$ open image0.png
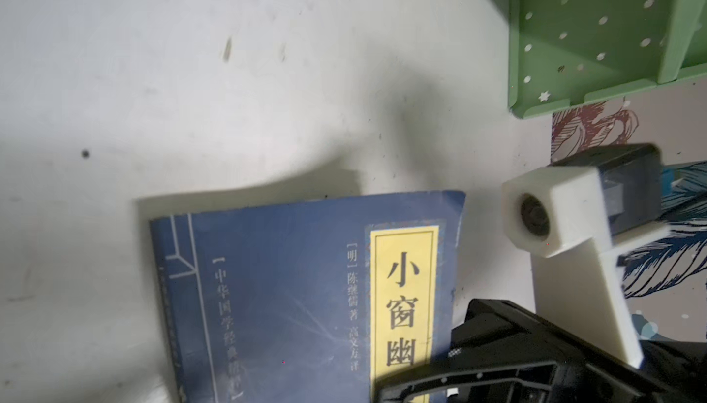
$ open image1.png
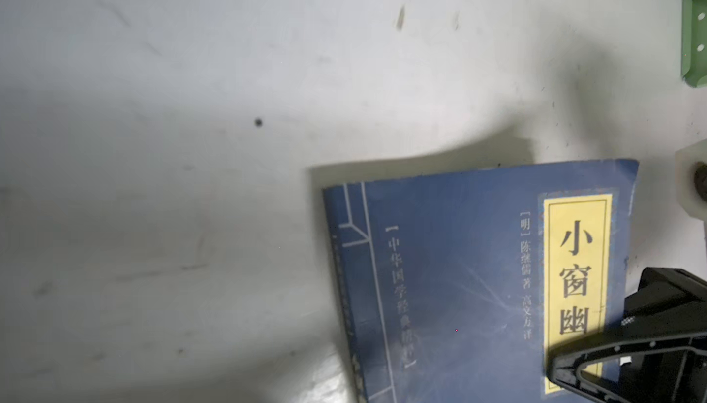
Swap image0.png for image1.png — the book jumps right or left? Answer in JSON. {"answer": "right"}
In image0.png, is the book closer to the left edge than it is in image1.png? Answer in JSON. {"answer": "yes"}
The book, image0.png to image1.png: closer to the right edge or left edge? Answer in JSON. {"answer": "right edge"}
